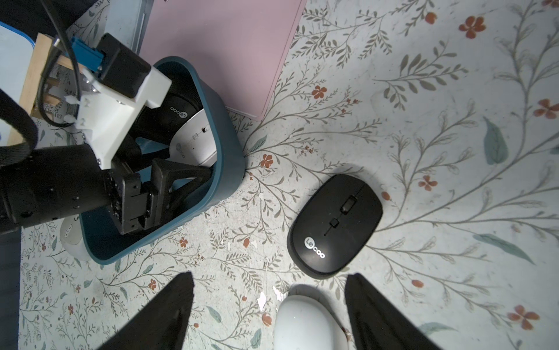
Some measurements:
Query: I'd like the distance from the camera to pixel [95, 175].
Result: Around 0.170 meters.
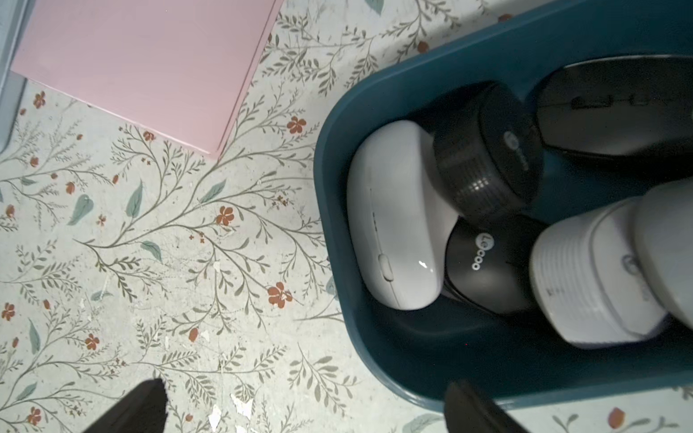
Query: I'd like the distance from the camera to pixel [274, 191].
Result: Around 0.236 meters.
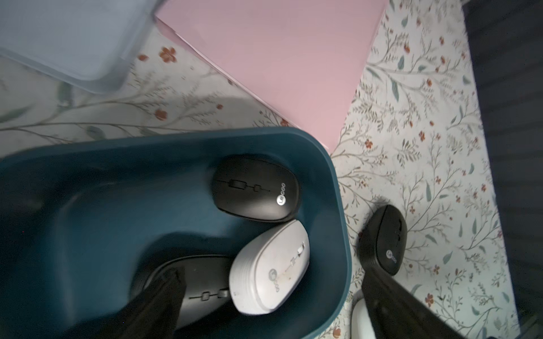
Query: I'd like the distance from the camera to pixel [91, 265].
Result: Around 0.154 meters.
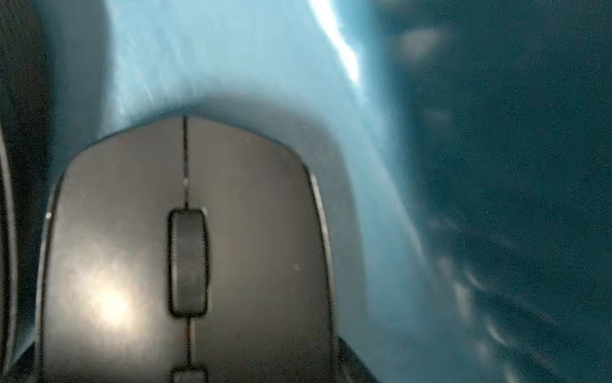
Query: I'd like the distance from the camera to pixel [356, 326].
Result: Around 0.114 meters.
